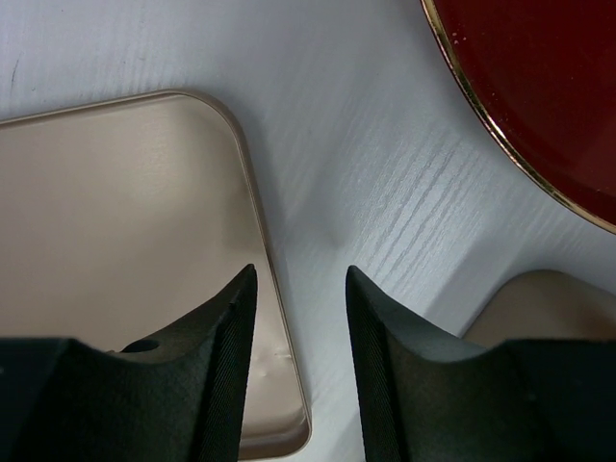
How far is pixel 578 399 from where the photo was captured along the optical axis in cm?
3.2

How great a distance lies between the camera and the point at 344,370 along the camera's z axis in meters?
0.188

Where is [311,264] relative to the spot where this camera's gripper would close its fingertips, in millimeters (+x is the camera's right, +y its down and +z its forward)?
(4, -5, 15)

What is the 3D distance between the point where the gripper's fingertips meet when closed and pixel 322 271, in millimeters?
19

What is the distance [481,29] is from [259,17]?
0.246ft

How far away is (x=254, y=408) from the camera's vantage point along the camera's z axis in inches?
7.75

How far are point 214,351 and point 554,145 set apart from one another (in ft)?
0.457

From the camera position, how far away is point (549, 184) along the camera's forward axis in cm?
12.2

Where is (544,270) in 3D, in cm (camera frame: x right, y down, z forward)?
(10.3, 1.7, 16.5)

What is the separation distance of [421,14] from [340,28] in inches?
1.09

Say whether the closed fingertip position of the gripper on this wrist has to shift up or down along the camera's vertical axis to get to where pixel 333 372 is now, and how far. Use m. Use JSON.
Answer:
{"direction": "down", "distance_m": 0.052}

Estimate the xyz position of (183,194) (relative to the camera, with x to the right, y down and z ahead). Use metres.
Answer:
(-0.051, -0.015, 0.152)

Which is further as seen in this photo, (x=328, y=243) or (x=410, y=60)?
(x=328, y=243)

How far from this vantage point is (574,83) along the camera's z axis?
0.430ft

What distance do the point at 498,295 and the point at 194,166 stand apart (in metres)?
0.143

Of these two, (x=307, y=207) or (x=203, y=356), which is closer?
(x=203, y=356)

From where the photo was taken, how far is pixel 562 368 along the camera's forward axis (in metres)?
0.034

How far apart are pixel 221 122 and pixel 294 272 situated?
0.226ft

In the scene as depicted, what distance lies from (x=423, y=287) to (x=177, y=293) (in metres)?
0.111

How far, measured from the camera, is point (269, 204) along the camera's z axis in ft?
0.505

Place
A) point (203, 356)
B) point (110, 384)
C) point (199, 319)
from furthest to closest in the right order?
1. point (199, 319)
2. point (203, 356)
3. point (110, 384)

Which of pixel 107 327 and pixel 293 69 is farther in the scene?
pixel 107 327

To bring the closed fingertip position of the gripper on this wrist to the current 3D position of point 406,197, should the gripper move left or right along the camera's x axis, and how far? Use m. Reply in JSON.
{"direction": "right", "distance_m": 0.043}

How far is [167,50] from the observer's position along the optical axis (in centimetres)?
13.2

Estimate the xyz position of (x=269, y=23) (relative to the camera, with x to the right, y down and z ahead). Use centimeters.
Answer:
(-1.3, -7.2, 12.9)

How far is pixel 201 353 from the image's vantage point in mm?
72

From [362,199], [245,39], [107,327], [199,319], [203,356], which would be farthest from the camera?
[107,327]
